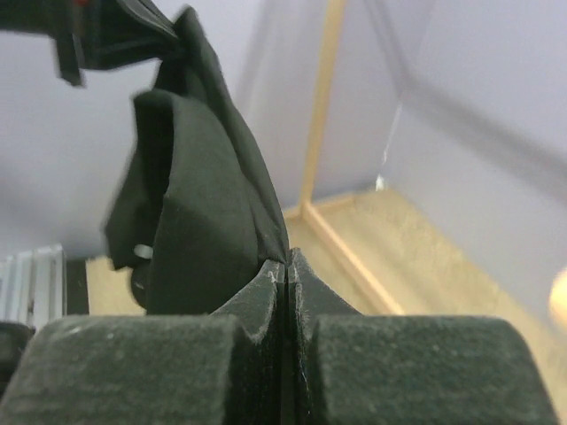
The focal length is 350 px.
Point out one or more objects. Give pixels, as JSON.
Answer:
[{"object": "shirt", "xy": [204, 204]}]

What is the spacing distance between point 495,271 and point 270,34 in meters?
0.605

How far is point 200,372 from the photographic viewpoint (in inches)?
1.23

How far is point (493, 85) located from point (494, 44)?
6.6 centimetres

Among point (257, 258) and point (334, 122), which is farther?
point (334, 122)

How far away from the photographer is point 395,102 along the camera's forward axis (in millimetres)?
785

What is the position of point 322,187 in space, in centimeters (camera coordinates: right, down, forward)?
(8.2, -7.4, 85.7)

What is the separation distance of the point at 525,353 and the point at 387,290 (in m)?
0.642

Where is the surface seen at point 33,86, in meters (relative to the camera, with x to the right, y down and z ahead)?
(-0.349, -0.178, 0.468)

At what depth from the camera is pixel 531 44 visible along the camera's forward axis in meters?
0.538

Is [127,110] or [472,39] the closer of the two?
[127,110]

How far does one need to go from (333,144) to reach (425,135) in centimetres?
20.2

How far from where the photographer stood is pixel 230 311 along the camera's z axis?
82mm

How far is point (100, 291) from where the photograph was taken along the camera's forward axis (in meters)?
0.590

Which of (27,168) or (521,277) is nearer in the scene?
(27,168)

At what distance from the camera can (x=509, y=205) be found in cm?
62.4

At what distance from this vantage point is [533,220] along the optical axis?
0.591 m

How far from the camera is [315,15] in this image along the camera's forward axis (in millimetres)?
584
